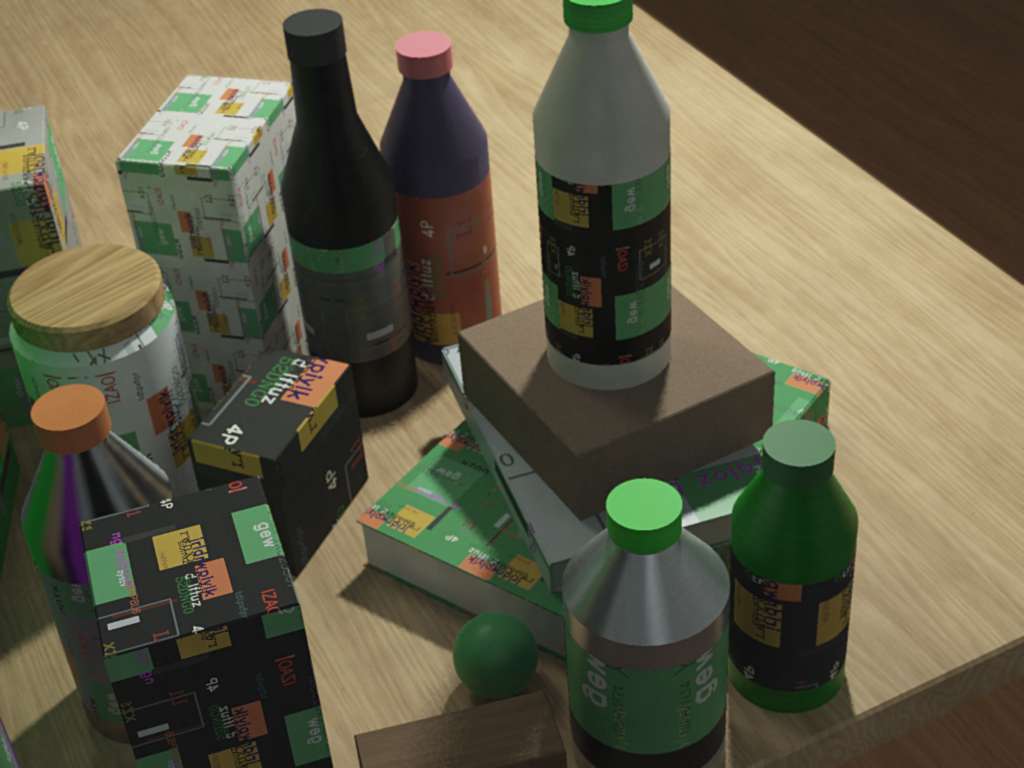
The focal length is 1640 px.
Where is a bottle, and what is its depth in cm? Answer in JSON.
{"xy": [604, 203], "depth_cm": 72.5}
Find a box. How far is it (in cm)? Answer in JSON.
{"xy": [288, 445], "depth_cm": 79.8}
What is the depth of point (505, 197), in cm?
111.0
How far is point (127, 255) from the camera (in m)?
0.82
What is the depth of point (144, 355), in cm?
79.6
